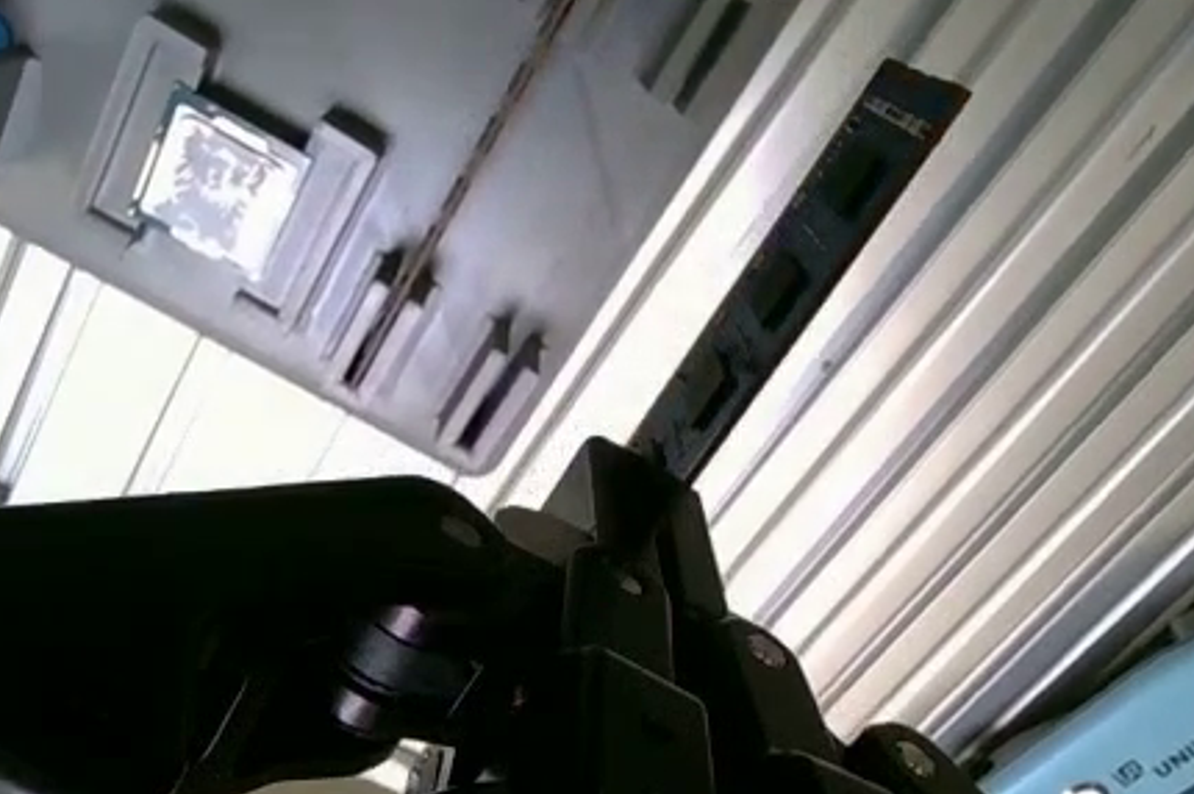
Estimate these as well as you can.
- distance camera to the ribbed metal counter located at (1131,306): 31.9 cm.
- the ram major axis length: 6.0 cm.
